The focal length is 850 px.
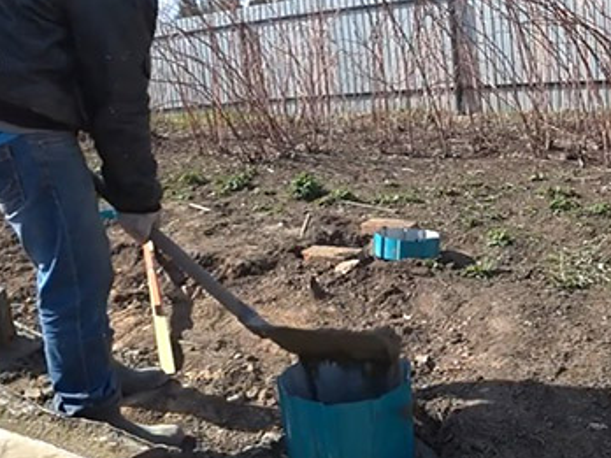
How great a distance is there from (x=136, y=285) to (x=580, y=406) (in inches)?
93.7

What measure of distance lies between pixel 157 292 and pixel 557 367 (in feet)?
4.55

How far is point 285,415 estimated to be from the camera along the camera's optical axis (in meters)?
2.42

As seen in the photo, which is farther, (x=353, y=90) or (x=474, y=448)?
(x=353, y=90)

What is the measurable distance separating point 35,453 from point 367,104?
6943 millimetres

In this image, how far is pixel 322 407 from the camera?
7.51ft

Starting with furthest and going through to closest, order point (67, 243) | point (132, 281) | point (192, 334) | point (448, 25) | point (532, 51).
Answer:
point (448, 25)
point (532, 51)
point (132, 281)
point (192, 334)
point (67, 243)

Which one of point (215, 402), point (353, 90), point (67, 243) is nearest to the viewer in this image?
point (67, 243)

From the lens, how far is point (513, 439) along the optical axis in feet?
8.33

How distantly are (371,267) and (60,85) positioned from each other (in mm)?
2054

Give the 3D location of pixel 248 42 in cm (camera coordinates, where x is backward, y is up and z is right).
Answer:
(-741, 163, -50)

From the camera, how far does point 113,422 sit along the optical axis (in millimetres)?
2485

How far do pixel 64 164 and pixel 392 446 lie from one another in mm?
1196

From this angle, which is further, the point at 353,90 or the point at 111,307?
the point at 353,90

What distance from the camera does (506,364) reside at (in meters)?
3.02

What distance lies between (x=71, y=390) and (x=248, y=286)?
5.56 feet

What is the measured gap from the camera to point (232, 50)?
758 centimetres

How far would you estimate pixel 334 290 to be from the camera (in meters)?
3.87

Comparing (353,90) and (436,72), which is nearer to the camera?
(436,72)

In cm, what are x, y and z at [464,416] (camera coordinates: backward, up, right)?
(-271, -59, 50)

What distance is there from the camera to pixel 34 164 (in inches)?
89.9

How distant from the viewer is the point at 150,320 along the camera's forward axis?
12.7 ft

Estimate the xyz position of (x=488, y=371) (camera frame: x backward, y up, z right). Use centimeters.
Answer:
(-299, -49, 63)
